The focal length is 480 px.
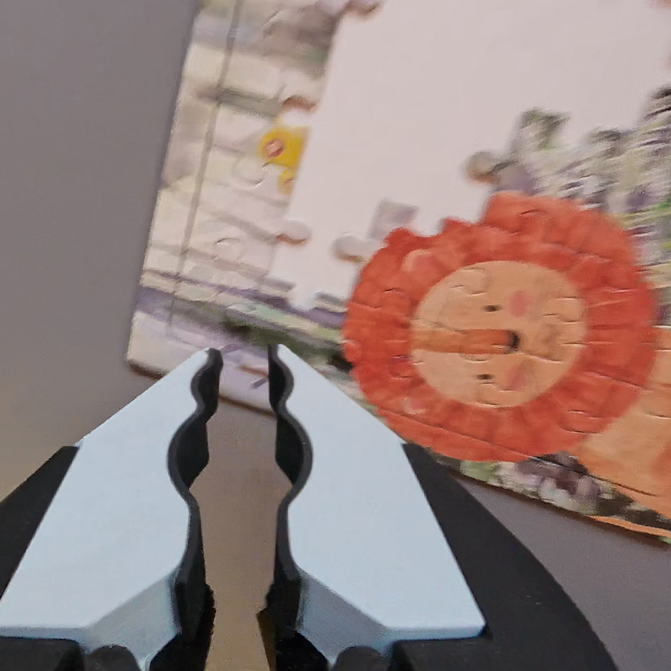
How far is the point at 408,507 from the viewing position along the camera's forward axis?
0.082 m

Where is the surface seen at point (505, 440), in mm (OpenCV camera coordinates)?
(59, 40, 186)

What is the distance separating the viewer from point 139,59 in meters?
0.165

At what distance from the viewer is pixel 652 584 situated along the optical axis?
194 millimetres

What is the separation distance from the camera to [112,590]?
60 millimetres

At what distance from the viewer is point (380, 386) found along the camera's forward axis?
0.600 ft

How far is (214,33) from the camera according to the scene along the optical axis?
164 millimetres

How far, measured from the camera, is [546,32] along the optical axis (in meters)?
0.165

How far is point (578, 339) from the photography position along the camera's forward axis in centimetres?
18.0

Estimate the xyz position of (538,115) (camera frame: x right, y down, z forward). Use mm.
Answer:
(58, -63, 169)

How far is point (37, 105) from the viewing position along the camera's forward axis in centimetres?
16.7

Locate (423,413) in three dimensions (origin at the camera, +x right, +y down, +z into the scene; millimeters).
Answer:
(31, 30, 184)
